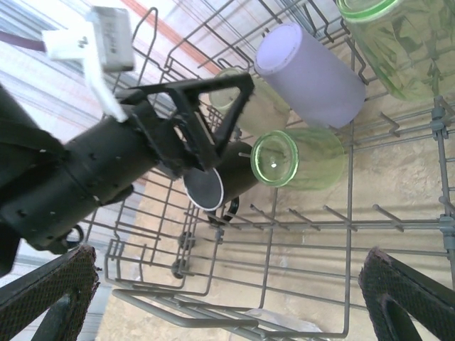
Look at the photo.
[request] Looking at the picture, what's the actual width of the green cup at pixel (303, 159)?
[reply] 69 millimeters
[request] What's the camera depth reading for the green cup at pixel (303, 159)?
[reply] 303 millimeters
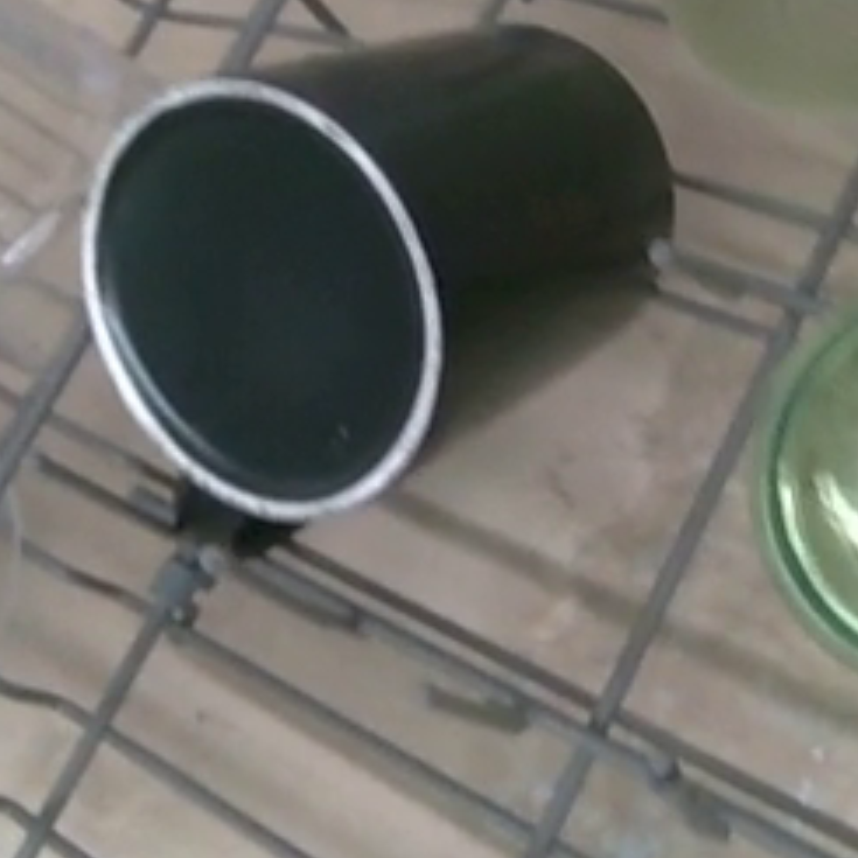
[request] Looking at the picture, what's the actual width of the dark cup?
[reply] 73 millimeters
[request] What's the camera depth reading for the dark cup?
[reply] 247 millimeters
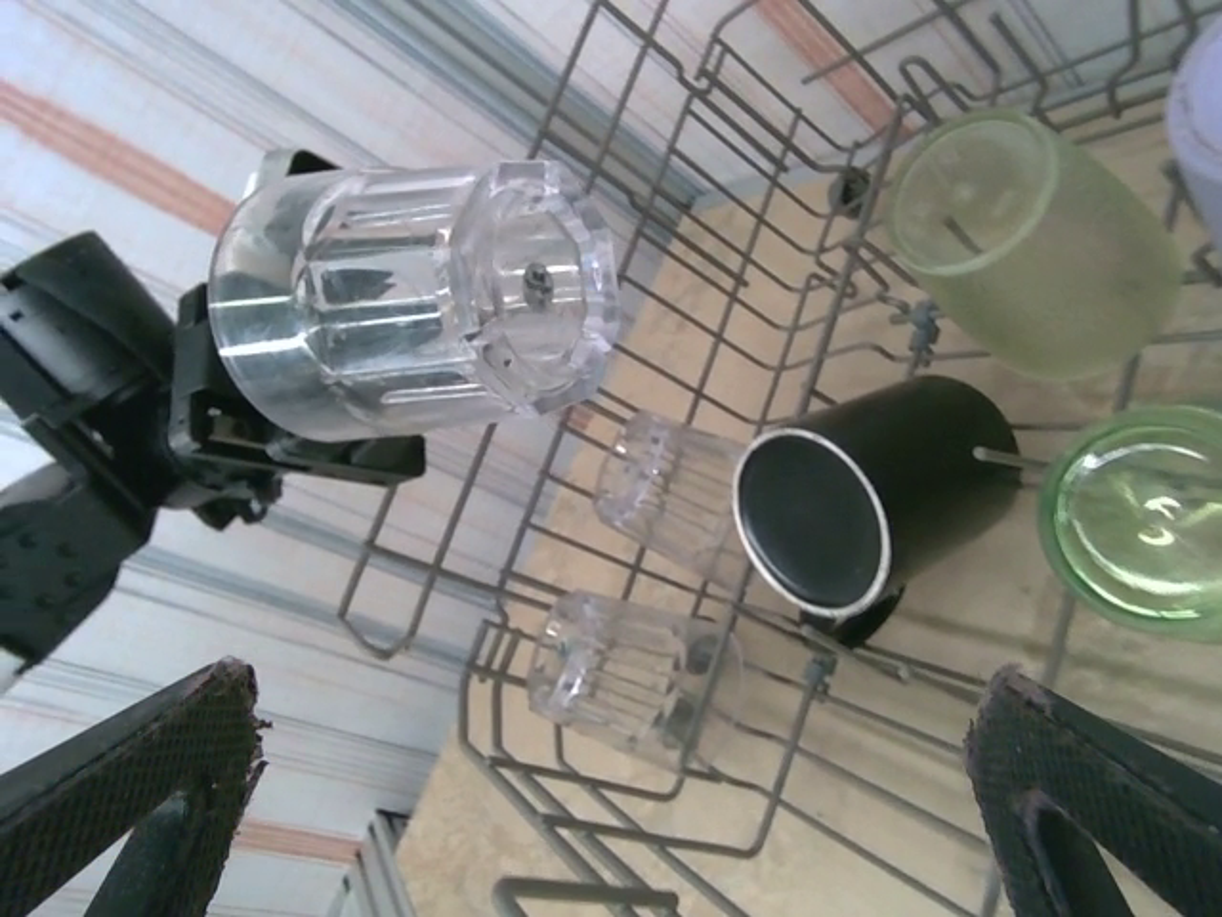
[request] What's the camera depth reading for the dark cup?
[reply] 280 millimeters
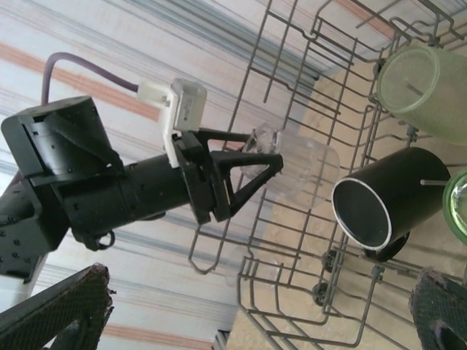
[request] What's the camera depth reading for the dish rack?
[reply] 540 millimeters
